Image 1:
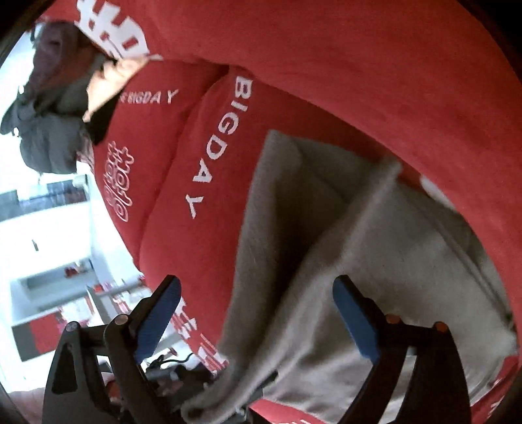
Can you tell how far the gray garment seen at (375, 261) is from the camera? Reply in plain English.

13.4 cm or so.

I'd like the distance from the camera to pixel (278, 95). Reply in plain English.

Depth: 16.7 cm.

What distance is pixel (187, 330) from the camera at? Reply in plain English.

Roughly 29.0 cm.

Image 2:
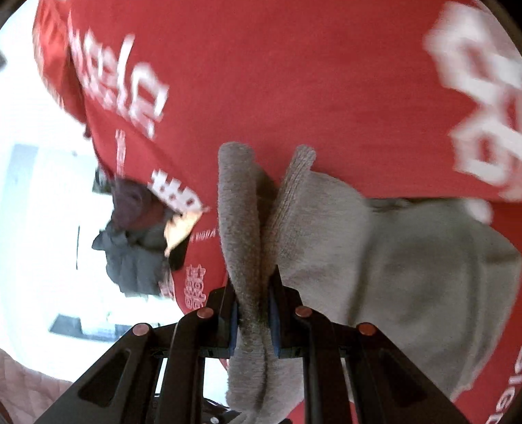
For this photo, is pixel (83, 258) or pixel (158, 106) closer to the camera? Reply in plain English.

Going with pixel (158, 106).

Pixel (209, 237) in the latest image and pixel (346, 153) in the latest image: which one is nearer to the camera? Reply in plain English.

Pretty sure it's pixel (346, 153) in the latest image.

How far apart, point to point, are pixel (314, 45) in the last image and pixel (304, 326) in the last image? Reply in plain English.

Around 16.1 cm, point to point.

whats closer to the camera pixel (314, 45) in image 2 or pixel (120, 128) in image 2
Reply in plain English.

I'd say pixel (314, 45) in image 2.

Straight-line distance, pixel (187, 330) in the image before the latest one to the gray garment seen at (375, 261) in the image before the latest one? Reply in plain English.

About 30.2 cm apart.

